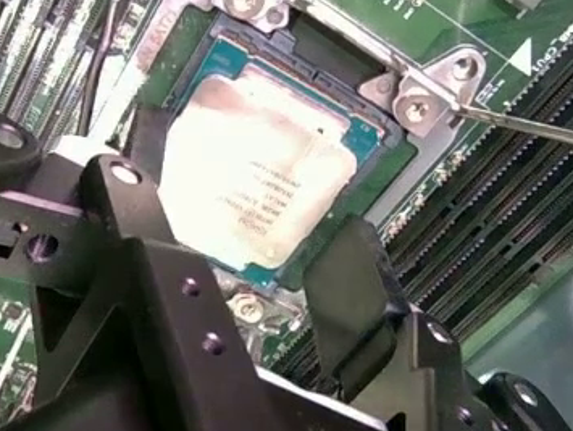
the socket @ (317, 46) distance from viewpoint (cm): 14.8
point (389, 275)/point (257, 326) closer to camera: point (389, 275)
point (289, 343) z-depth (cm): 19.3
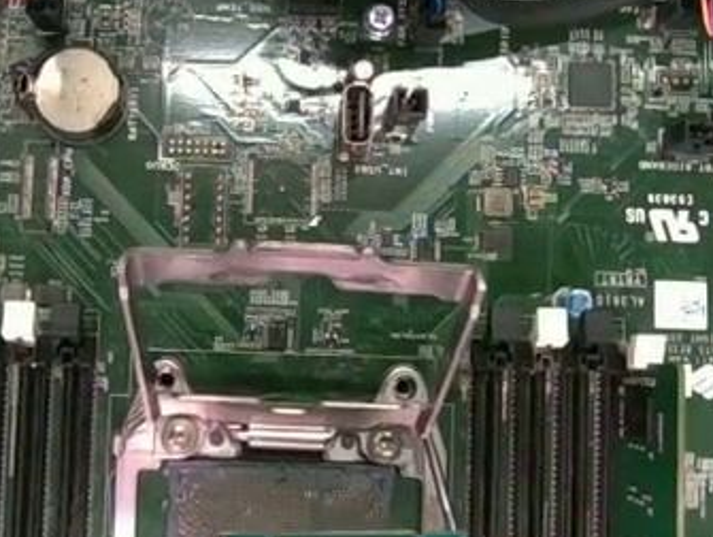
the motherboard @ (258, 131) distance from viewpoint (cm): 20.2
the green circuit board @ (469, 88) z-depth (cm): 20.9
